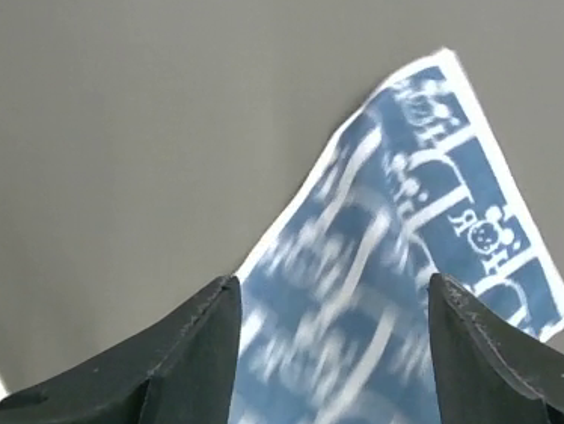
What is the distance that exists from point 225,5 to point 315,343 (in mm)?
238

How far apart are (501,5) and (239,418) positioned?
38.1 cm

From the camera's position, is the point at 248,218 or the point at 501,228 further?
the point at 501,228

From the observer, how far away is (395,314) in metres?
0.41

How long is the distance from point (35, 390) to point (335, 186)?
0.35 metres

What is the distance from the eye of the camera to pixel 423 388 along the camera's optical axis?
40.9 centimetres

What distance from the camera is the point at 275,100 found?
1.341 ft

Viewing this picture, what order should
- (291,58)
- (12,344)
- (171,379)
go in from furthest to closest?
1. (291,58)
2. (12,344)
3. (171,379)

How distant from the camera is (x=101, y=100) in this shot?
37.4 centimetres

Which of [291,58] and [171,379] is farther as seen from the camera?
[291,58]

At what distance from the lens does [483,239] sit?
1.466 feet

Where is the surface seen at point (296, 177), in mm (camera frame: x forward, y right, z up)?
(410, 10, 24)

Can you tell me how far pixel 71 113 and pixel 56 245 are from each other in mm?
80

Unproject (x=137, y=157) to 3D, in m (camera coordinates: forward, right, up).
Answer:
(0.378, -0.090, 0.034)

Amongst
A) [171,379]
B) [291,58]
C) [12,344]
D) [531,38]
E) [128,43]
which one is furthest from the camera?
[531,38]

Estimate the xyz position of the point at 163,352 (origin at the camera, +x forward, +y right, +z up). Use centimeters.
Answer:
(9.6, -1.9, -2.3)

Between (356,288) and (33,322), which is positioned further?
(356,288)

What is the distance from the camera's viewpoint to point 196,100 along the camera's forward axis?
392mm

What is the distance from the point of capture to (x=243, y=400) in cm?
38.4

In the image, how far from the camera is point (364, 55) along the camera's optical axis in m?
0.43

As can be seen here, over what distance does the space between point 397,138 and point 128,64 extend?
0.635ft

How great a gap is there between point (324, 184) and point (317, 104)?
2.25 inches

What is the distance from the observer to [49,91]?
0.36 meters
